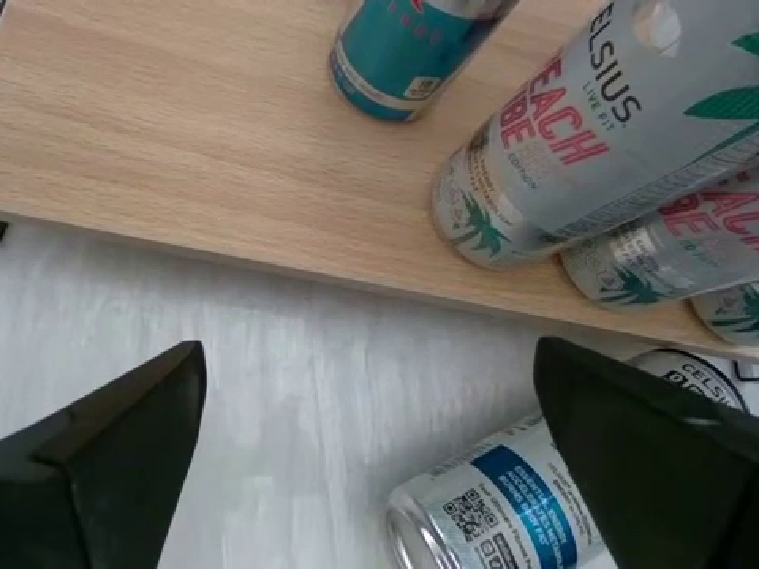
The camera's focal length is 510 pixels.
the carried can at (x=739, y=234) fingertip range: 13.2 cm.
